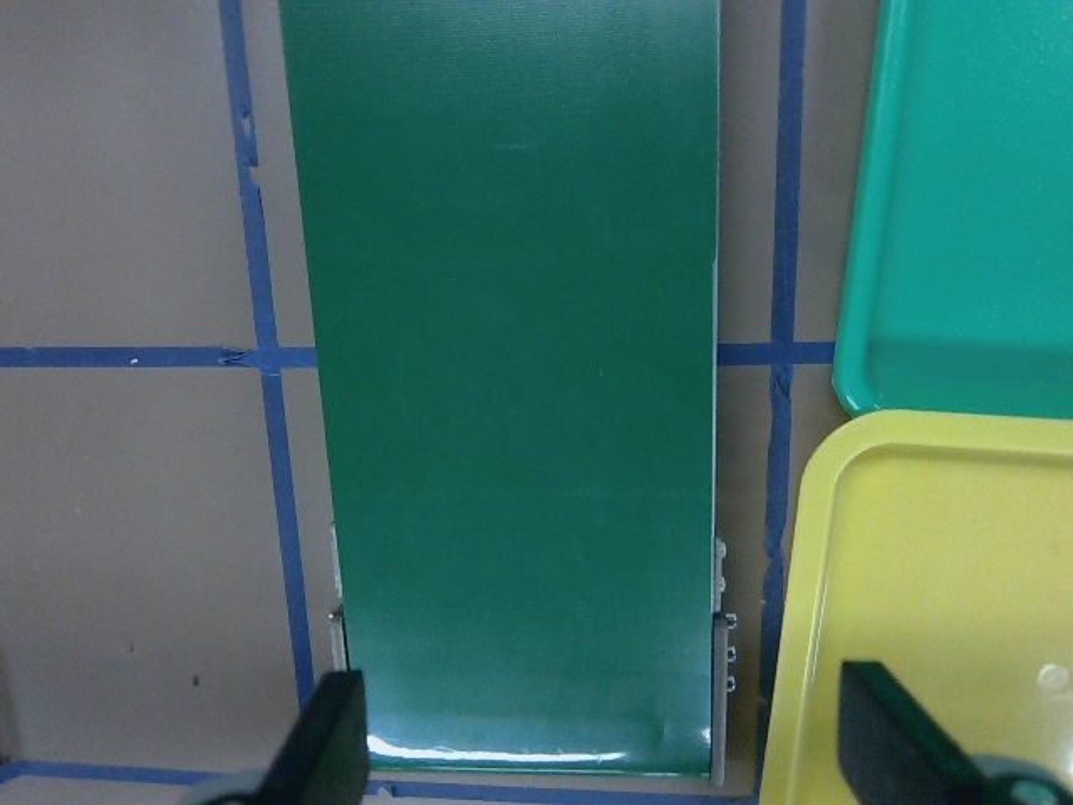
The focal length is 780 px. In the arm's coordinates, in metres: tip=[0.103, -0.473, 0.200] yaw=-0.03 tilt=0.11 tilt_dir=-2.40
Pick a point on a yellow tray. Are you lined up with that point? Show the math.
Yellow tray: at (933, 566)
Where the gripper would land: (601, 485)
Gap right in the image ≈ 0.153 m
Gap up in the image ≈ -0.058 m
Image right, in the arm's axes = (cos(yaw), sin(yaw)) = (cos(-0.03), sin(-0.03)) = (1.000, -0.030)
Image up, in the arm's axes = (-sin(yaw), cos(yaw)) = (0.030, 1.000)
Move = gap right × image right + gap up × image up = 0.153 × (1.000, -0.030) + (-0.058) × (0.030, 1.000) = (0.151, -0.063) m
New position = tip + move = (0.103, -0.473) + (0.151, -0.063) = (0.254, -0.536) m
Distance to move = √(0.151² + (-0.063)²) = 0.164 m
Lined up (within 0.02 m)? 0.164 ≥ 0.02, so no
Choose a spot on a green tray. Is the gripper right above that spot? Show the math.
Green tray: at (508, 158)
Where the gripper would land: (601, 485)
Gap right in the image ≈ -0.032 m
Gap up in the image ≈ 0.120 m
Image right, in the arm's axes = (cos(yaw), sin(yaw)) = (cos(-0.03), sin(-0.03)) = (1.000, -0.030)
Image up, in the arm's axes = (-sin(yaw), cos(yaw)) = (0.030, 1.000)
Move = gap right × image right + gap up × image up = -0.032 × (1.000, -0.030) + 0.120 × (0.030, 1.000) = (-0.028, 0.121) m
New position = tip + move = (0.103, -0.473) + (-0.028, 0.121) = (0.075, -0.352) m
Distance to move = √((-0.028)² + 0.121²) = 0.124 m
Lined up (within 0.02 m)? 0.124 ≥ 0.02, so no
